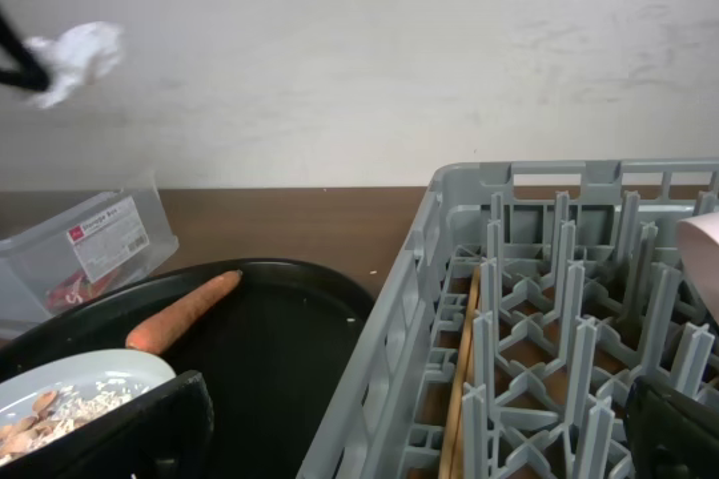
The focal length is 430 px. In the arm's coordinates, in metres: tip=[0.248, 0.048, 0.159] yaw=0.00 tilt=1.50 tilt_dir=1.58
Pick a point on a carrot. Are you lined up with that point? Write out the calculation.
Carrot: at (156, 333)
Going straight down, the gripper lands: below the image
Offset right in the image ≈ -0.233 m
Offset up in the image ≈ 0.207 m
Image right, in the arm's axes = (cos(yaw), sin(yaw)) = (cos(0.00), sin(0.00)) = (1.000, 0.000)
Image up, in the arm's axes = (-sin(yaw), cos(yaw)) = (0.000, 1.000)
Move = offset right * image right + offset up * image up = -0.233 * (1.000, 0.000) + 0.207 * (0.000, 1.000) = (-0.233, 0.207) m
New position = tip + move = (0.248, 0.048) + (-0.233, 0.207) = (0.015, 0.255) m
Length of the move = sqrt((-0.233)^2 + 0.207^2) = 0.312 m
Lined up (within 0.02 m)? 0.312 >= 0.02, so no
